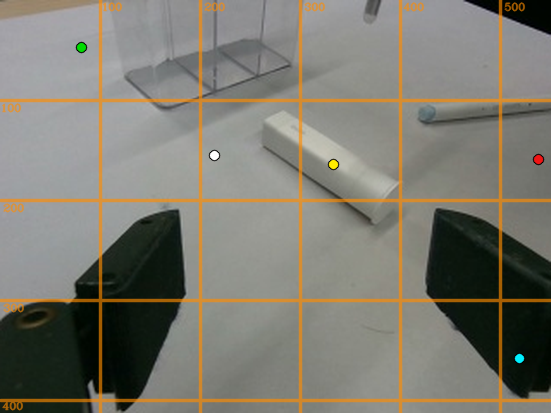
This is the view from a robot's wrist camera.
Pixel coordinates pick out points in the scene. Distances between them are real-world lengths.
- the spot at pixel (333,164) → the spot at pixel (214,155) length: 7.4 cm
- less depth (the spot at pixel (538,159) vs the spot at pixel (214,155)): The spot at pixel (214,155)
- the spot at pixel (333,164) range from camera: 20.6 cm
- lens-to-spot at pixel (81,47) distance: 30.1 cm
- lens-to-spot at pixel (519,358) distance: 7.2 cm
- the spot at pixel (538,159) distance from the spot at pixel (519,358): 24.9 cm
